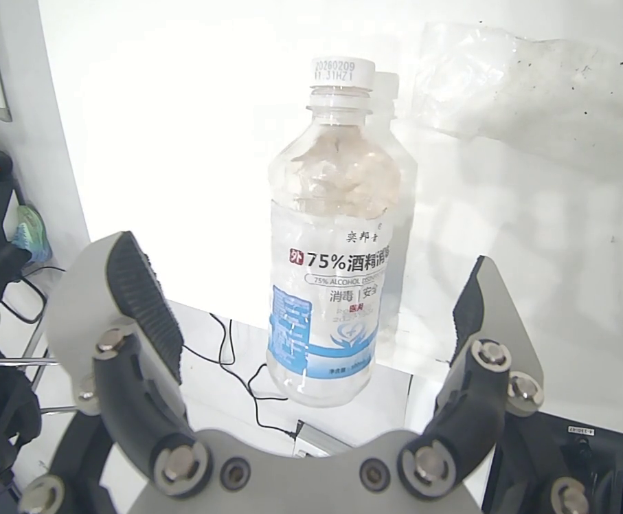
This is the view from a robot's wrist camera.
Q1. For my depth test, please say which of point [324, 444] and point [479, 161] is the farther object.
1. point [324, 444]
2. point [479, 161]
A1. 1. point [324, 444]

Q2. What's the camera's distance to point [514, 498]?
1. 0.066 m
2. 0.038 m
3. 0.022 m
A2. 1. 0.066 m

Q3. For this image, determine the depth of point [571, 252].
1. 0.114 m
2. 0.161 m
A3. 2. 0.161 m

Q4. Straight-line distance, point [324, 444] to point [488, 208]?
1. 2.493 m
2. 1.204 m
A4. 2. 1.204 m

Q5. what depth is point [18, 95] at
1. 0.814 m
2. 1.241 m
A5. 2. 1.241 m

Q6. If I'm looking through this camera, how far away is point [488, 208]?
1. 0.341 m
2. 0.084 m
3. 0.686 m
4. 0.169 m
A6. 4. 0.169 m

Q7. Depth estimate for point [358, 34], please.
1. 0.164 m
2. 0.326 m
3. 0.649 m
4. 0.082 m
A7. 1. 0.164 m

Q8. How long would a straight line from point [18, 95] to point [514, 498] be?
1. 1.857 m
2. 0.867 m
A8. 1. 1.857 m

